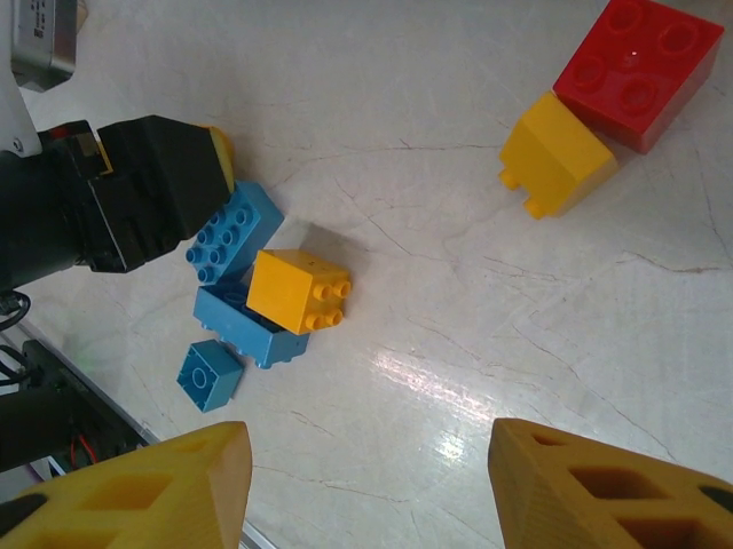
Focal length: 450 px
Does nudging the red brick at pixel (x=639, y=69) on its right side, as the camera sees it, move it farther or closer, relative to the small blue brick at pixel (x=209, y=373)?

Closer

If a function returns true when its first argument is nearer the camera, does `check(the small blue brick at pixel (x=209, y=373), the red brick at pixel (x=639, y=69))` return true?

No

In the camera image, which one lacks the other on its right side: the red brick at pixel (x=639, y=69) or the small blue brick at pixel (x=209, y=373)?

The red brick

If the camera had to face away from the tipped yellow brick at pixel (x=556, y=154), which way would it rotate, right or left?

Left

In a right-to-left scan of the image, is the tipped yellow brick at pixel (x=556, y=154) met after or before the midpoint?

Before

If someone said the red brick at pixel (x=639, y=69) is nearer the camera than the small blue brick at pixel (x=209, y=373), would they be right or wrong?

Right

